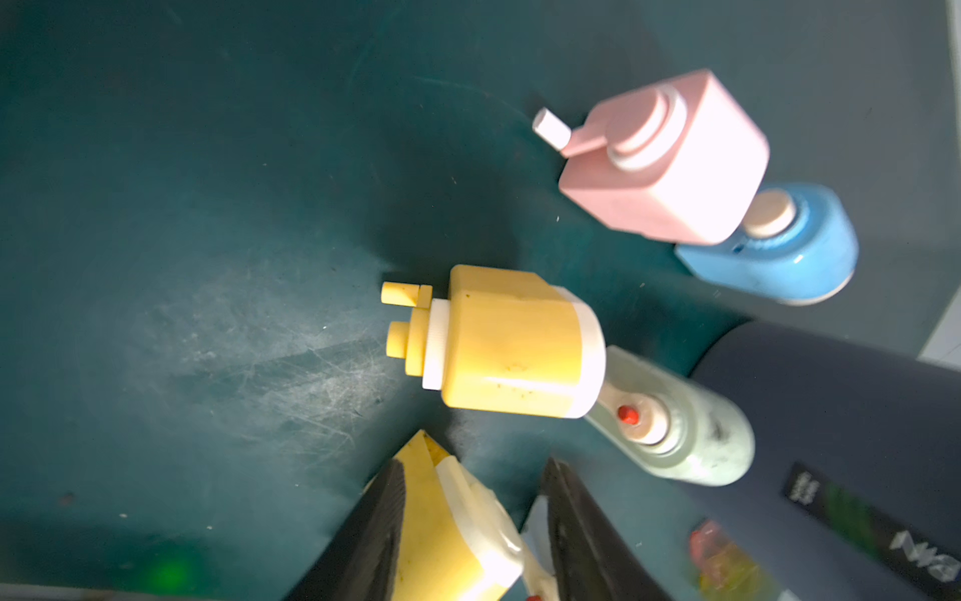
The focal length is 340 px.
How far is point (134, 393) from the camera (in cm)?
15.0
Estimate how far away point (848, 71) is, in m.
0.300
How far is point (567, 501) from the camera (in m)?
0.077
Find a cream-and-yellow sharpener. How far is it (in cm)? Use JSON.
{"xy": [505, 347], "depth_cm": 12.3}
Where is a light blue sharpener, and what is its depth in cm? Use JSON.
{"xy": [786, 257], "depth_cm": 20.2}
